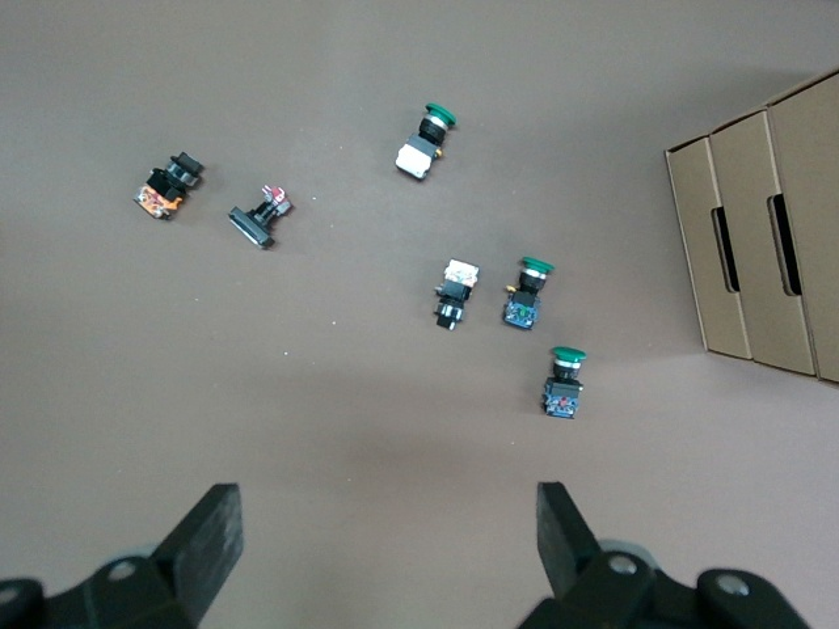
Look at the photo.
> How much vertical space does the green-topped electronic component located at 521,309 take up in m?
0.026 m
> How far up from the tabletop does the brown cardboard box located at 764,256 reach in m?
0.160 m
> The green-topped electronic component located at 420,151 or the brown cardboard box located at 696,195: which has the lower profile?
The green-topped electronic component
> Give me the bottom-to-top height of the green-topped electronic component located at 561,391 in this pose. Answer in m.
0.032 m
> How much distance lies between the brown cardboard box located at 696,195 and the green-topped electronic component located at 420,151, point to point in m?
0.302 m
